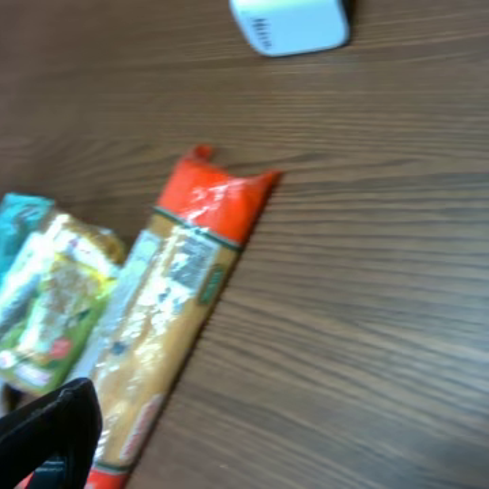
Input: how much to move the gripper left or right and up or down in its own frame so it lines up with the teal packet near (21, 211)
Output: left 11.2 inches, down 3.1 inches
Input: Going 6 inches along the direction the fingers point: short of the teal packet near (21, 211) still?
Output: yes
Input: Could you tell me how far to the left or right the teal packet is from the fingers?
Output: left 11.2 inches
